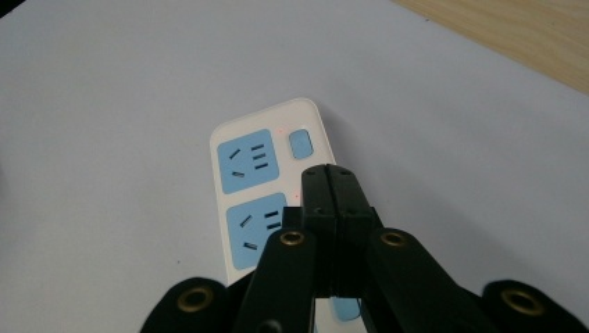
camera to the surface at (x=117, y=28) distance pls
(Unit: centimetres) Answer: Around 30.7 cm
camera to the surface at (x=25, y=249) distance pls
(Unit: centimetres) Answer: Around 22.5 cm
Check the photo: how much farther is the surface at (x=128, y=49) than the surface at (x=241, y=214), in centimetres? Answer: Around 12.6 cm
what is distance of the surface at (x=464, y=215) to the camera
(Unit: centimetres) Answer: Around 16.5 cm
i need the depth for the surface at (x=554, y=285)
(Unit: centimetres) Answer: Around 14.4 cm
